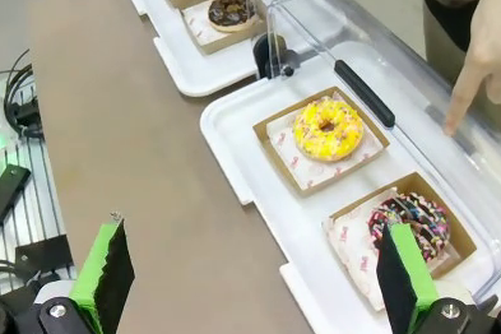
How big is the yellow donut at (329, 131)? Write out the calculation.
Physical size ≈ 9.4 cm
Edges: (304, 154), (351, 107)
Apparent size = sqrt((351 - 304)^2 + (154 - 107)^2) = 66 px
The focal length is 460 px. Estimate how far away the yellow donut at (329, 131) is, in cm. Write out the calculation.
Distance from the camera = focal length * physical size / apparent size = 460 * 9.4 / 66 = 65.5 cm
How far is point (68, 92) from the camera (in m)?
0.812
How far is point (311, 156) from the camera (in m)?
0.609
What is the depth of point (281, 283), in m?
0.521
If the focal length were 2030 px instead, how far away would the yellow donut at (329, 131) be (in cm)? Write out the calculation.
Distance from the camera = focal length * physical size / apparent size = 2030 * 9.4 / 66 = 289.1 cm
